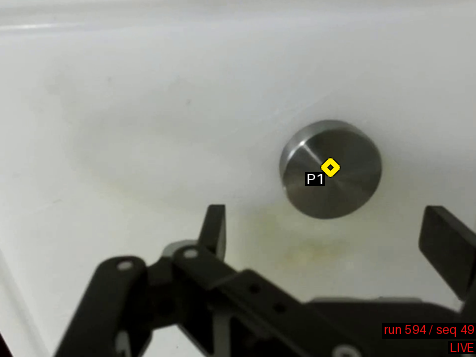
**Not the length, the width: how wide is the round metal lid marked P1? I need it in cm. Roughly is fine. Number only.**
5

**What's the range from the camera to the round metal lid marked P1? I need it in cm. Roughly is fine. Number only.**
16

